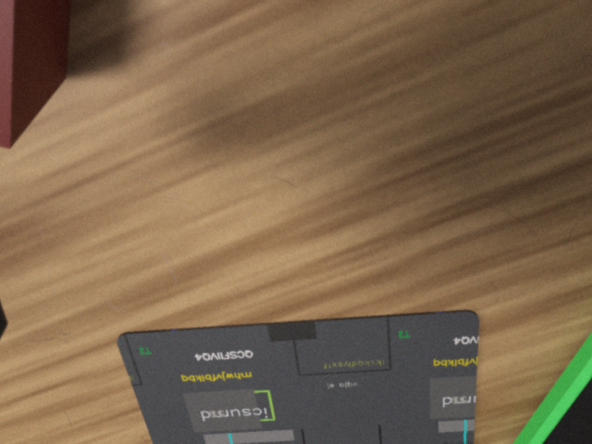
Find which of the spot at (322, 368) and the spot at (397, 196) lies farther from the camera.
I'd go with the spot at (322, 368).
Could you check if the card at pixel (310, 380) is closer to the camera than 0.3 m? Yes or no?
Yes.
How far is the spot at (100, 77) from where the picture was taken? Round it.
Somewhere near 0.13 m.
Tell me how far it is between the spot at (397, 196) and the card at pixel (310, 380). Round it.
They're about 0.06 m apart.
